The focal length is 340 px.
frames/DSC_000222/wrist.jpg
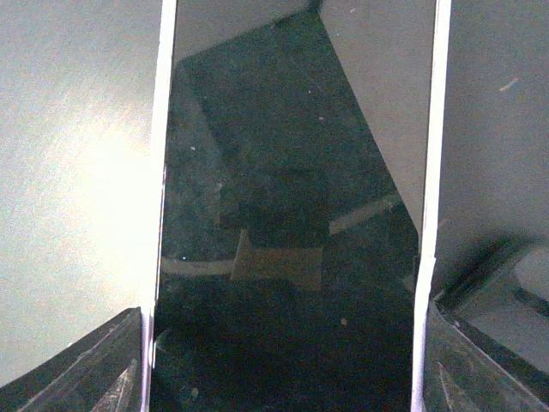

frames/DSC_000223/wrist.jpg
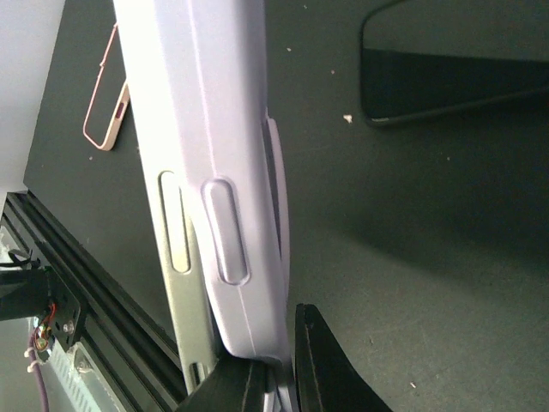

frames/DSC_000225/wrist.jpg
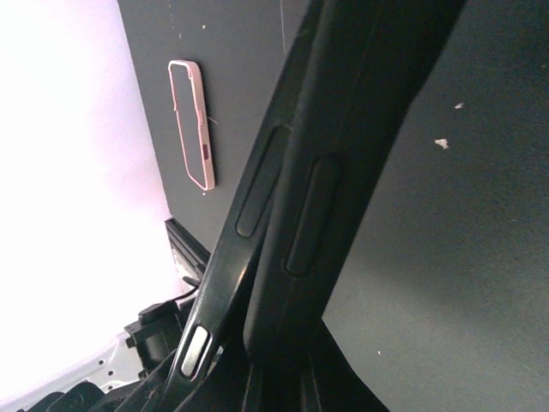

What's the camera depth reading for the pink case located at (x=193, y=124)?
approx. 395 mm

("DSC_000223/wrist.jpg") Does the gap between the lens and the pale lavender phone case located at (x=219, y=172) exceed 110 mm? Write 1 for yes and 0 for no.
0

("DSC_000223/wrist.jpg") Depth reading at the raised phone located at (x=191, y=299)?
approx. 60 mm

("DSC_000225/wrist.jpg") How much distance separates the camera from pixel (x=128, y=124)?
approx. 650 mm

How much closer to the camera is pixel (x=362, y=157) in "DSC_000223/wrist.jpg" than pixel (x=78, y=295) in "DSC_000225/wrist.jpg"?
525 mm

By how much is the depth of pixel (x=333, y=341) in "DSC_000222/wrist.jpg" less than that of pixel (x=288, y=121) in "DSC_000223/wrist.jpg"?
94 mm

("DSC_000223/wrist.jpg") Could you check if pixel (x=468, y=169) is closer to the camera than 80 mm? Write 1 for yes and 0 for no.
0

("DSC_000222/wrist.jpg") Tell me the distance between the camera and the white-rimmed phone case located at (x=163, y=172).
approx. 152 mm

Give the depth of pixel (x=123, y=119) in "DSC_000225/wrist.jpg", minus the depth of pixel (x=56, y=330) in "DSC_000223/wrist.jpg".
212 mm

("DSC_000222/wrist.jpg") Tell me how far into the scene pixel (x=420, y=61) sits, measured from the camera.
approx. 133 mm

